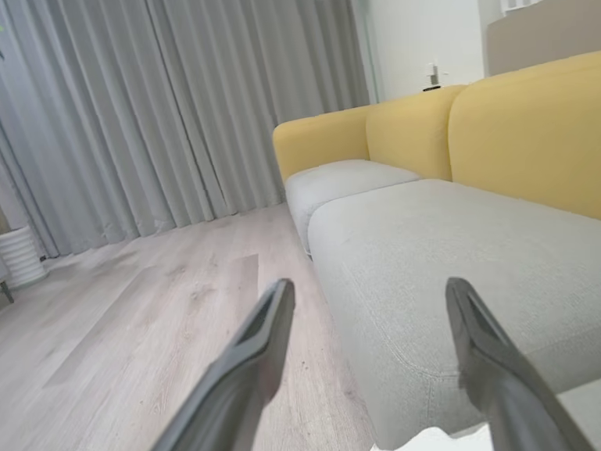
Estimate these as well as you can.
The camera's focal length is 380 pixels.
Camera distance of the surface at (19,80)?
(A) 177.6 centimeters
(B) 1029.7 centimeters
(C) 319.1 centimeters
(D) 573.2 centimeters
C
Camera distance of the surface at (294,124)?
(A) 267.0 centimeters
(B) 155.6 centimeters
A
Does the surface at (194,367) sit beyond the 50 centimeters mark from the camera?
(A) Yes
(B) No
A
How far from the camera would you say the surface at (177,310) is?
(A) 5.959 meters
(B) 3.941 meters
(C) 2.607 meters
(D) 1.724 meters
D
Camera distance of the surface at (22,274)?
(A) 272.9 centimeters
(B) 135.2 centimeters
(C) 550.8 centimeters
A
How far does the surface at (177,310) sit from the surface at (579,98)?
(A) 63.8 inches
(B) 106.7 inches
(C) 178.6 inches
A
